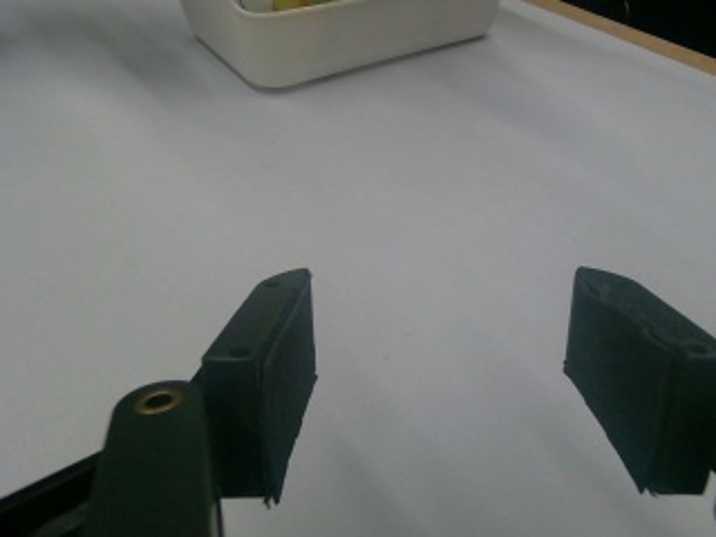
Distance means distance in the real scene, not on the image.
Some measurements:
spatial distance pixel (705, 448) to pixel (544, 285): 144 millimeters
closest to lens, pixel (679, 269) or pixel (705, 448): Pixel (705, 448)
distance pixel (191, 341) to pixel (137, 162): 127 millimeters
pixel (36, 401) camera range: 171 millimeters
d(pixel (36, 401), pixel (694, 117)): 392 millimeters
